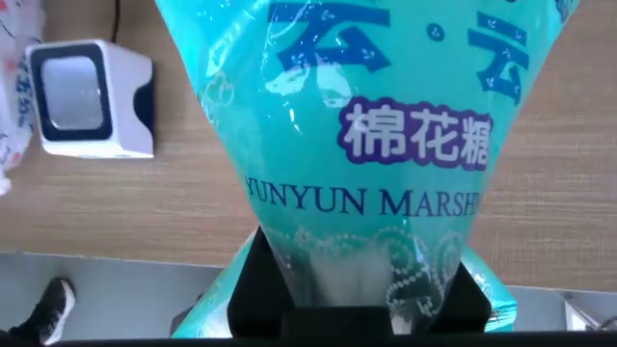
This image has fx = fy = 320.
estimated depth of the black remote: Not in this picture
the white barcode scanner distance to camera: 29.9 cm
